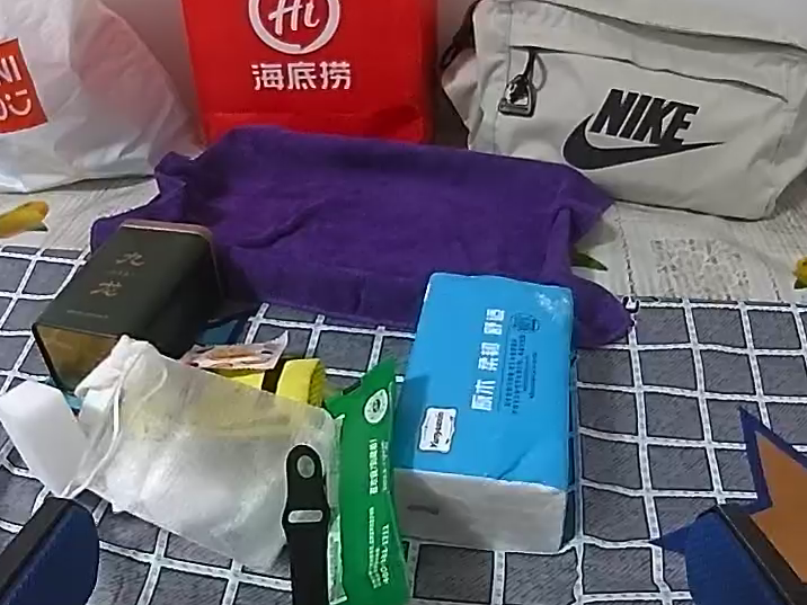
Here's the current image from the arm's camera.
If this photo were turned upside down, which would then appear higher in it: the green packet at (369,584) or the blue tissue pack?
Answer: the green packet
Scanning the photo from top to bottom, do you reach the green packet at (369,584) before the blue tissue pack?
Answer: no
